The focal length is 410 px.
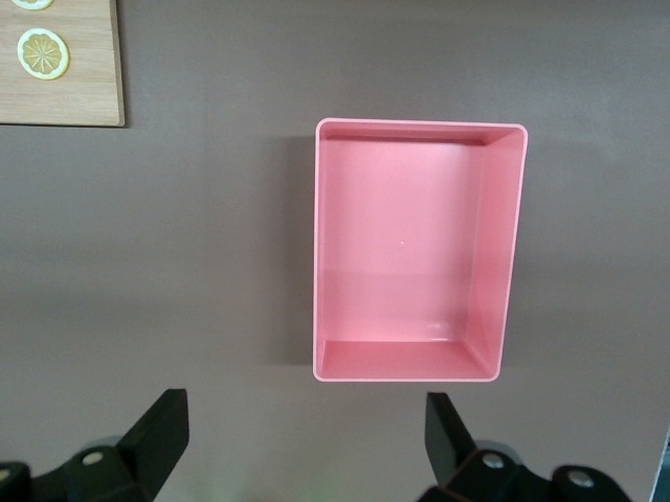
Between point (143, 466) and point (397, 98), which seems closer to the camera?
point (143, 466)

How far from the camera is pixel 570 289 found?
1.978 ft

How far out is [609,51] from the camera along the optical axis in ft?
1.75

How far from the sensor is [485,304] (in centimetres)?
55.9

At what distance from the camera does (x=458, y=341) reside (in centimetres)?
61.4

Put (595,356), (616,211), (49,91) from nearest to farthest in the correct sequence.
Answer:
(49,91), (616,211), (595,356)

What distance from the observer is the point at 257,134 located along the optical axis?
54.3cm

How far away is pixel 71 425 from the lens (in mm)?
625

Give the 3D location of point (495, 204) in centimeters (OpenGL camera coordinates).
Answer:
(20.8, 6.4, -53.2)

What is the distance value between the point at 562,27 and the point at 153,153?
0.57 metres

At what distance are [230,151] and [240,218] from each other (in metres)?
0.09

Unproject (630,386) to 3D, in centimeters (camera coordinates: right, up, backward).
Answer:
(46.8, -21.4, -64.0)

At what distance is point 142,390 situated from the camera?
0.62 m

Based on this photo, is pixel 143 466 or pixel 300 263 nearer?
pixel 143 466

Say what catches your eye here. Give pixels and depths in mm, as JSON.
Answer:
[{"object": "bin", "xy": [492, 252], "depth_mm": 541}]

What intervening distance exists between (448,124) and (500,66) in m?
0.14

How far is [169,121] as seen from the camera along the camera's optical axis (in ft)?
1.76

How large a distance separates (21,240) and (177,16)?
14.74 inches
